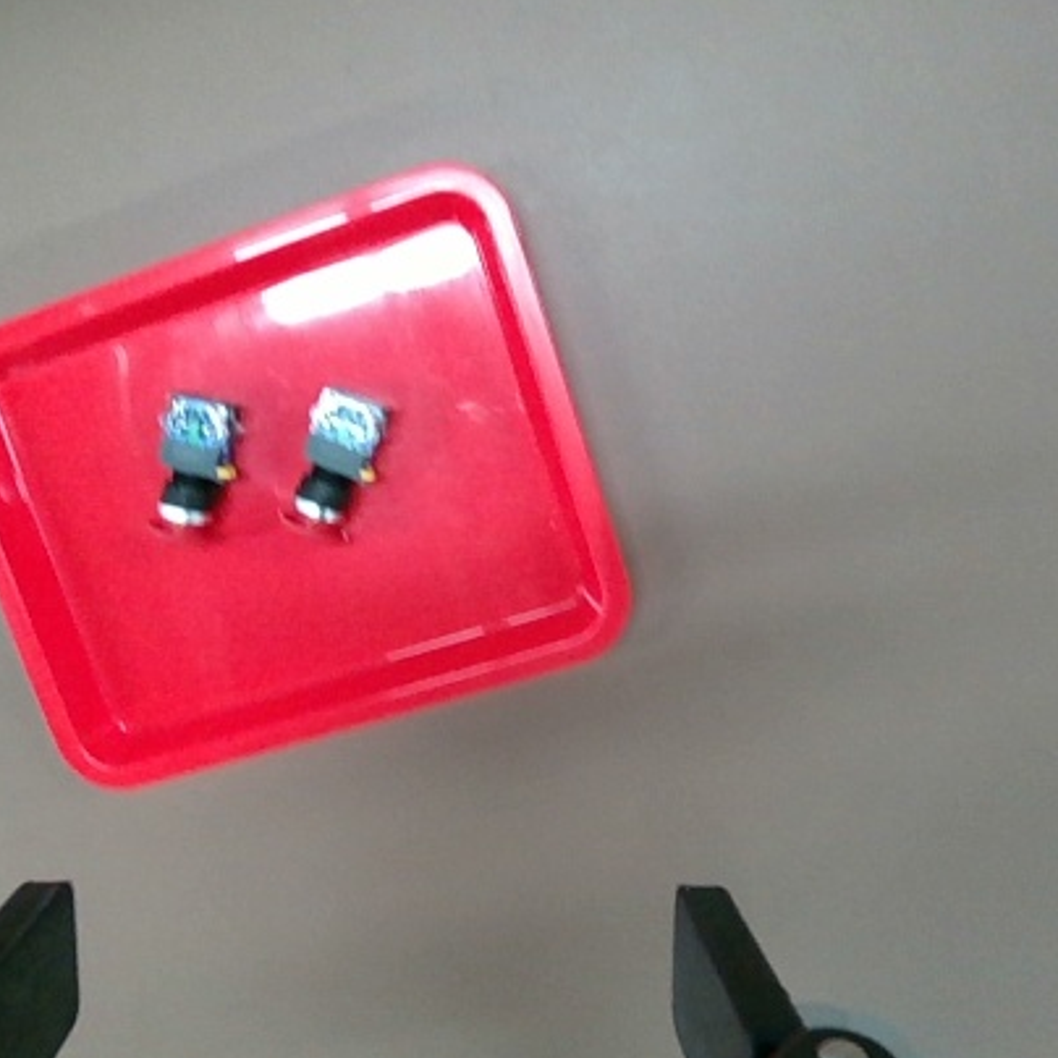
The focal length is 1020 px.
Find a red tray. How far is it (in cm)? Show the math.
Position in the image: (182, 650)
Endpoints: (199, 251), (351, 725)
Span in pixels = √((351 − 199)² + (725 − 251)²) = 498 px
Real span ≈ 26.3 cm
Depth = focal length × real span ÷ span in pixels = 1020 × 26.3 ÷ 498 = 53.9 cm
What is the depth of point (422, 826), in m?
0.59
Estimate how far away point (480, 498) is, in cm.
55.2
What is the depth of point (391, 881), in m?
0.60
